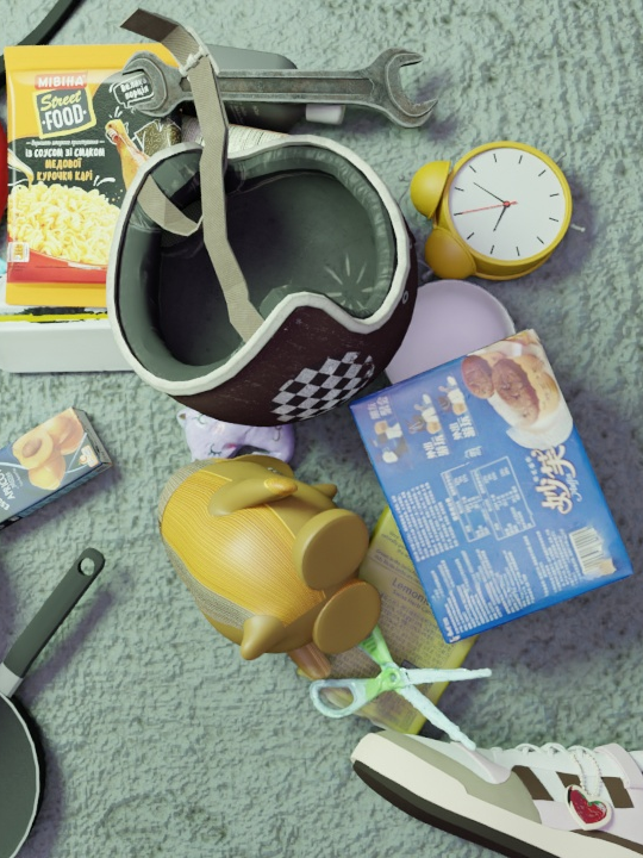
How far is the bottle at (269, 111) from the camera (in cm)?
96.8
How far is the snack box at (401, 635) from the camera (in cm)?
93.5
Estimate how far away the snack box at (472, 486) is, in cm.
86.4
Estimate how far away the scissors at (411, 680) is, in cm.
86.8
